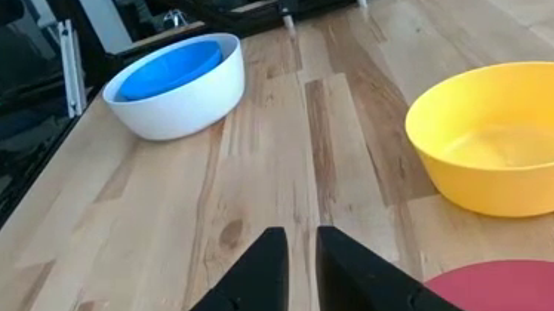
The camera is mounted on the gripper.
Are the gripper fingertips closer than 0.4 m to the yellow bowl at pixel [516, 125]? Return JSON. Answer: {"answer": true}
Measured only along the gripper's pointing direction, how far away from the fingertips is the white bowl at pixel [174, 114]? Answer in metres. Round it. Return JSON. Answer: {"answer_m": 0.38}
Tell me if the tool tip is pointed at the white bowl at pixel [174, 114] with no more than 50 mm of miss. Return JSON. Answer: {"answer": false}
